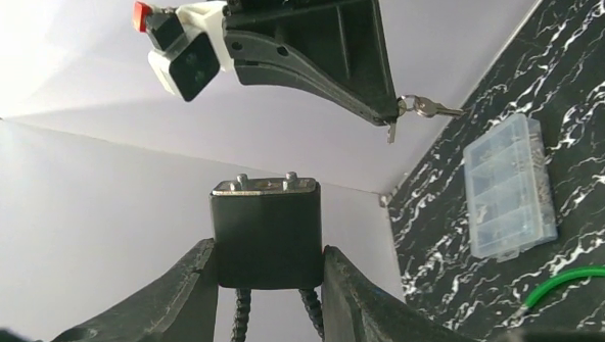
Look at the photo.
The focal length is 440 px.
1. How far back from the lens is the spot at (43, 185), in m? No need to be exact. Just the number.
0.90
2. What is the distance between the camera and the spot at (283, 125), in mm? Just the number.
1022
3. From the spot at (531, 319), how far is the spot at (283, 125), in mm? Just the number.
623
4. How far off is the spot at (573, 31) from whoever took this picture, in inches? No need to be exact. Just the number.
27
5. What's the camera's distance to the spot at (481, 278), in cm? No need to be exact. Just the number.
76
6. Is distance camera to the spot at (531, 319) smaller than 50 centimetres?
Nope.
